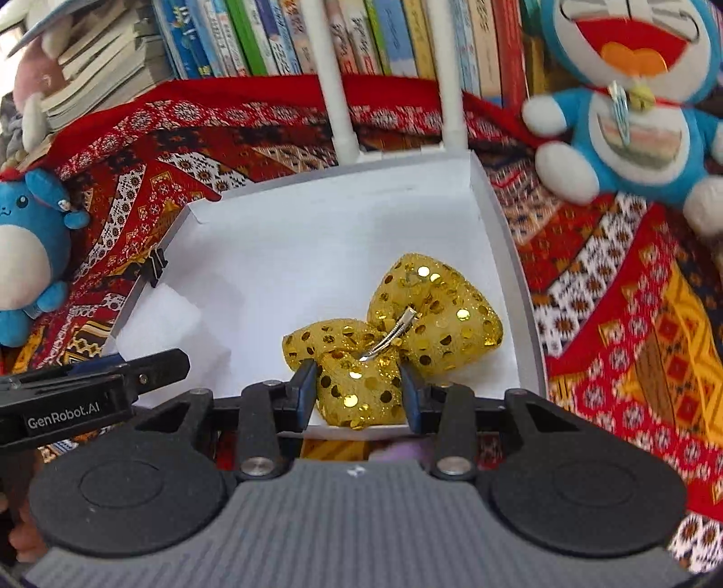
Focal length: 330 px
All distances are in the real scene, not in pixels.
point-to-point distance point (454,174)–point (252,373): 9 inches.
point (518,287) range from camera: 7 inches.
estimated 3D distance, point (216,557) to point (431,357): 5 inches.
